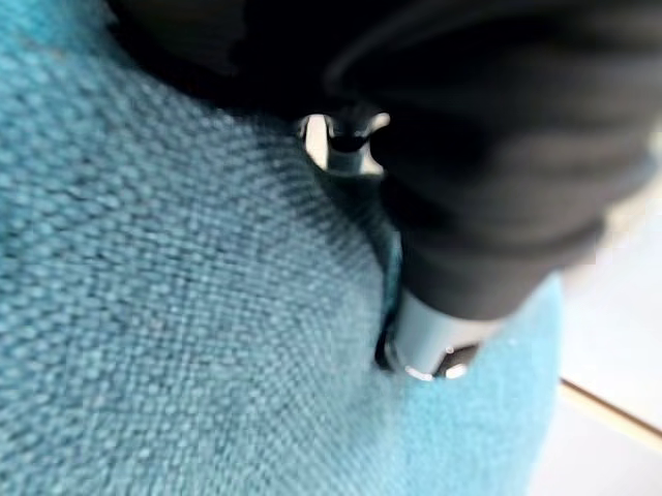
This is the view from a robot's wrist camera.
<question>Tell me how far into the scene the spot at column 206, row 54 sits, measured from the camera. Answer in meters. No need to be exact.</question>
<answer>0.06 meters</answer>
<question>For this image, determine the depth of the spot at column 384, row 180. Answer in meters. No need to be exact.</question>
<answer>0.07 meters</answer>
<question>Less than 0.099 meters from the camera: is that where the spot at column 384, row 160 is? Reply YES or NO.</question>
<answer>YES</answer>
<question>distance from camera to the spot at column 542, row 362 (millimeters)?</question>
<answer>132 millimeters</answer>
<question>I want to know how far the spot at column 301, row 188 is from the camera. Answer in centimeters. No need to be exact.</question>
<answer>8 centimeters</answer>
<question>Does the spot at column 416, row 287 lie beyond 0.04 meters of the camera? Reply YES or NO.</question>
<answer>YES</answer>
